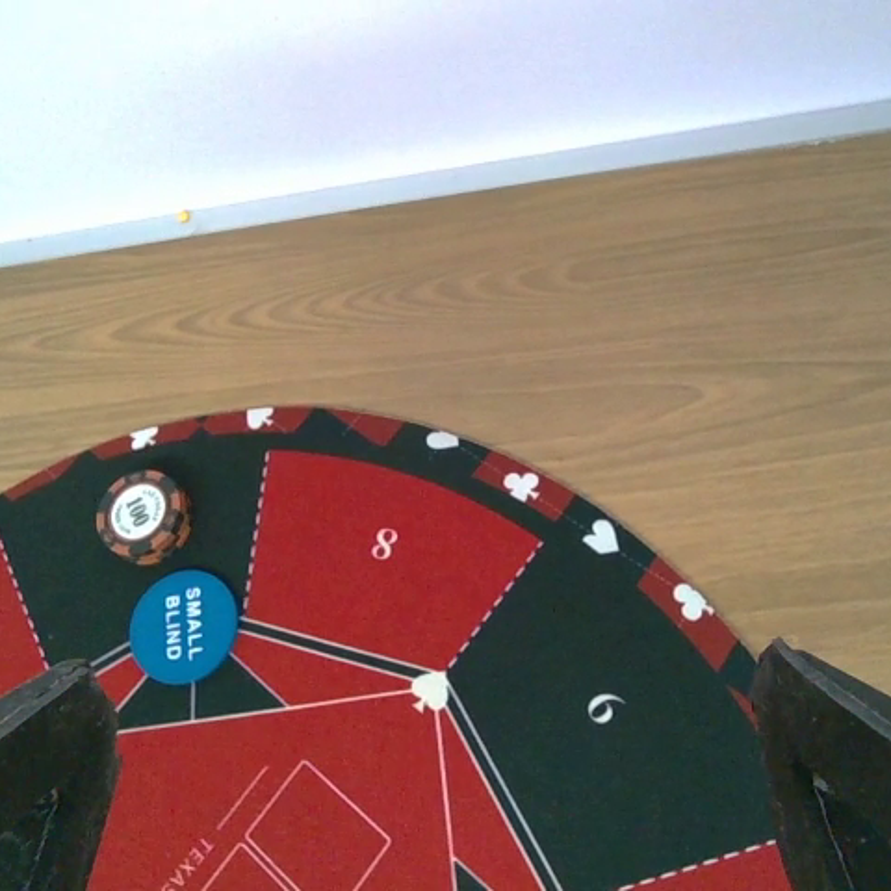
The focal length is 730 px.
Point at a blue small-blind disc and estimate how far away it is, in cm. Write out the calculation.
Location: (186, 617)
Edges: (184, 570), (184, 684)
Size in pixels = 684 - 570 = 114 px
Actual size: about 4.8 cm
Depth = focal length * actual size / size in pixels = 730 * 4.8 / 114 = 30.7 cm
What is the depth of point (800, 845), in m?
0.084
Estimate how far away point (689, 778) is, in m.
0.261
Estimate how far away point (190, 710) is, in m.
0.299
